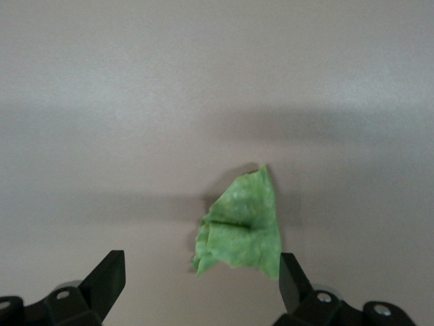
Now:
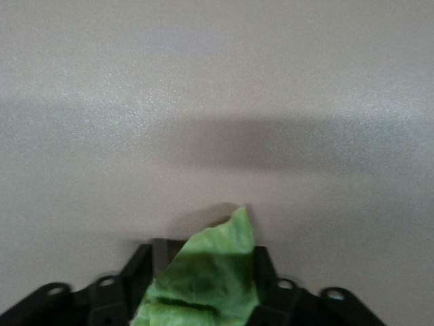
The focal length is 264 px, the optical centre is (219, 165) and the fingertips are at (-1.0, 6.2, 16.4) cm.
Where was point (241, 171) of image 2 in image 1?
[262, 142]
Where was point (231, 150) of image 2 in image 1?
[256, 130]
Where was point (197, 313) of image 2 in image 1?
[237, 226]
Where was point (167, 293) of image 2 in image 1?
[218, 217]
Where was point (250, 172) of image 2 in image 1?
[268, 143]
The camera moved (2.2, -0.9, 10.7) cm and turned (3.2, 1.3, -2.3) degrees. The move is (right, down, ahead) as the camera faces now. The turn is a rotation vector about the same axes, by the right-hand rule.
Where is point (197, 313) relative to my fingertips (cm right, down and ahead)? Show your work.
In image 1: (237, 226)
Lens distortion: small
Without the rotation = (237, 226) rotated by (-3.2, -1.3, 2.3) degrees = (228, 242)
Parallax in y = 242 - 313 = -71 px
Pixels from centre = 242 - 165 = 77 px
Depth = (focal length × move down - pixels from centre × move ahead) / parallax = (264 × (-0.9) - 77 × 10.7) / (-71) = (-237.6 - 823.9) / (-71) = -1061.5 / (-71) = 15.0 cm
Right of the camera = (x - centre x) × depth / focal length = (197 - 219) × 15.0 / 264 = -1.2 cm
Down from the camera = (y - centre y) × depth / focal length = (313 - 165) × 15.0 / 264 = 8.4 cm
From the fingertips = (right, down, depth) - fingertips = (-1.2, 8.4, 15.0) - (-1.0, 6.2, 16.4) = (-0.2, 2.2, -1.4) cm
Between the fingers? no
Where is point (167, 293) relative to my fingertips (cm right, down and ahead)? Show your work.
In image 1: (218, 217)
Lens distortion: small
Without the rotation = (218, 217) rotated by (-3.2, -1.3, 2.3) degrees = (210, 232)
Parallax in y = 232 - 293 = -61 px
Pixels from centre = 232 - 165 = 67 px
Depth = (focal length × move down - pixels from centre × move ahead) / parallax = (264 × (-0.9) - 67 × 10.7) / (-61) = (-237.6 - 716.9) / (-61) = -954.5 / (-61) = 15.6 cm
Right of the camera = (x - centre x) × depth / focal length = (167 - 219) × 15.6 / 264 = -3.1 cm
Down from the camera = (y - centre y) × depth / focal length = (293 - 165) × 15.6 / 264 = 7.6 cm
From the fingertips = (right, down, depth) - fingertips = (-3.1, 7.6, 15.6) - (-1.0, 6.2, 16.4) = (-2.1, 1.4, -0.8) cm
Between the fingers? maybe
